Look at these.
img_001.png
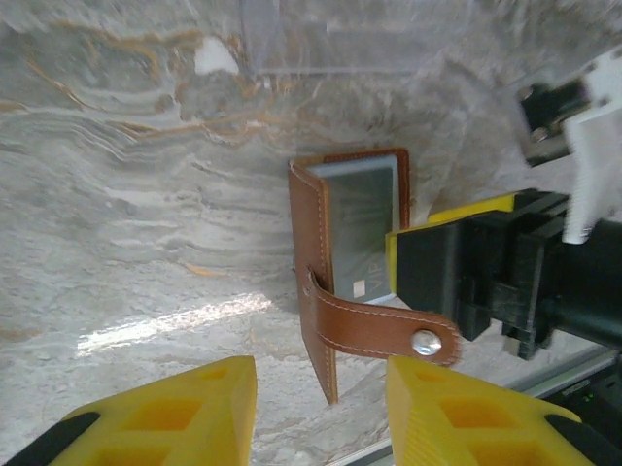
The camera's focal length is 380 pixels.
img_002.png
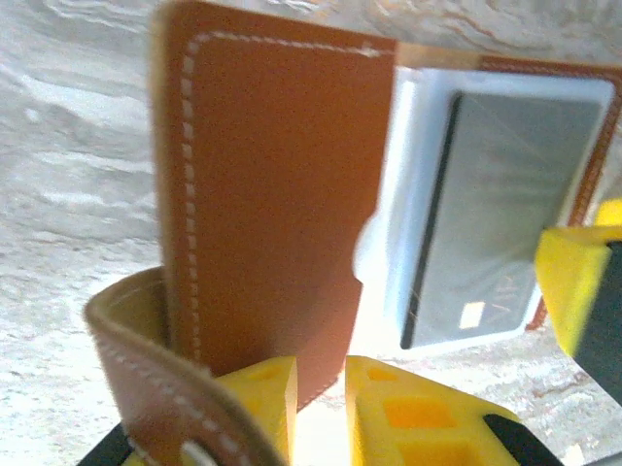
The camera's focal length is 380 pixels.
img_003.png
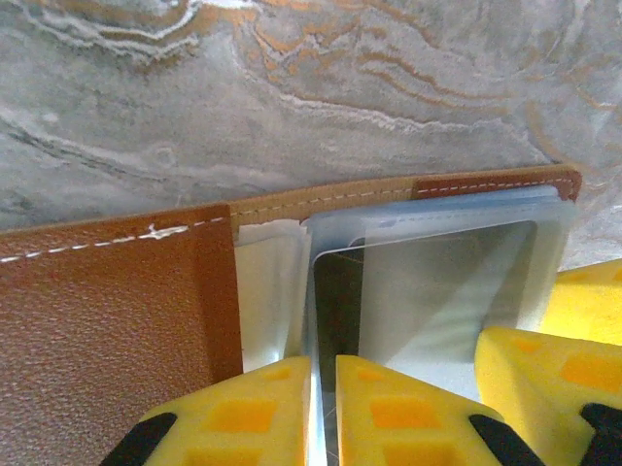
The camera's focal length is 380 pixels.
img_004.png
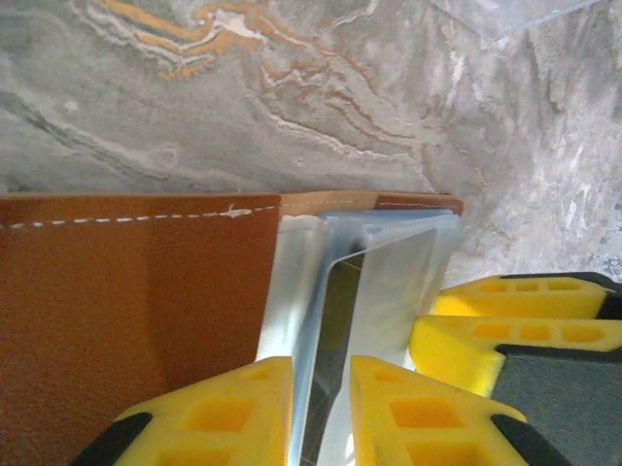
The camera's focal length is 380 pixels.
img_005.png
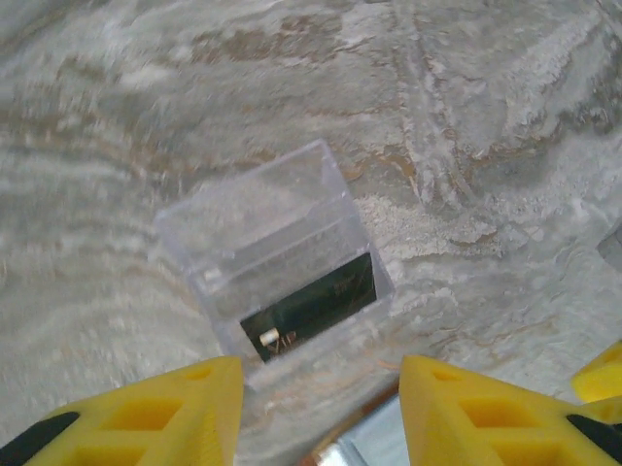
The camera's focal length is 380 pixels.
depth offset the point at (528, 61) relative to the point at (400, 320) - 5.5 cm.
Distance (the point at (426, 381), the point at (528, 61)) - 34.7 cm.
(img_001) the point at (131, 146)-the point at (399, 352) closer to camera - The point at (399, 352).
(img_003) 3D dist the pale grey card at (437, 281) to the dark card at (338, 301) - 2.6 cm.
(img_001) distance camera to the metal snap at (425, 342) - 14.6 cm.
